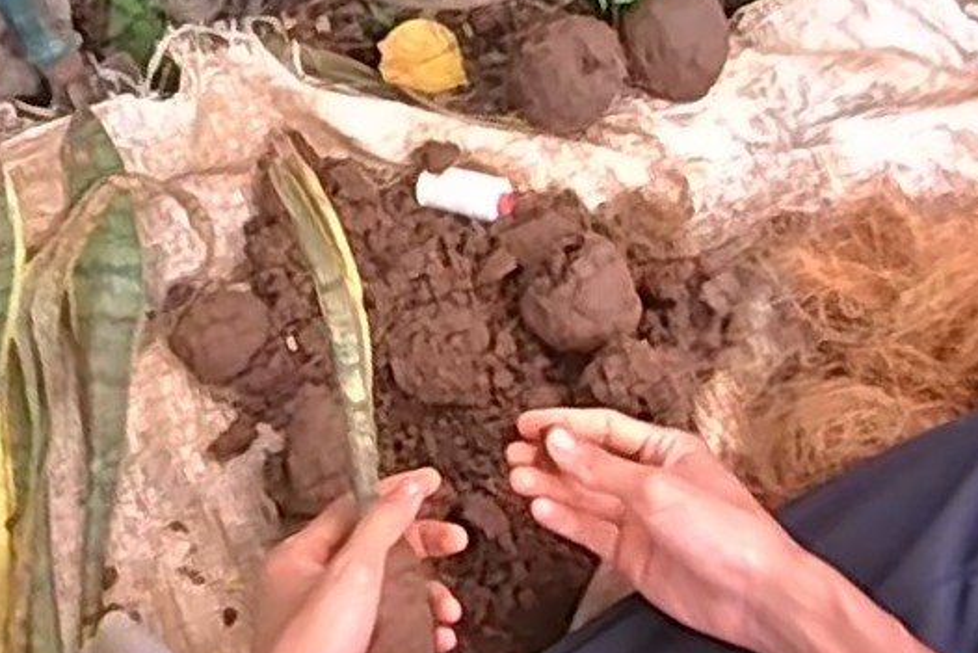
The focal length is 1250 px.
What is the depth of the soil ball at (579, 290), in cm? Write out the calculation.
Edges: (536, 337), (629, 259)
Real size ≈ 6.6 cm
Size in pixels = √((629 − 536)² + (337 − 259)²) = 121 px
Depth = focal length × real size / size in pixels = 1250 × 6.6 / 121 = 68.2 cm
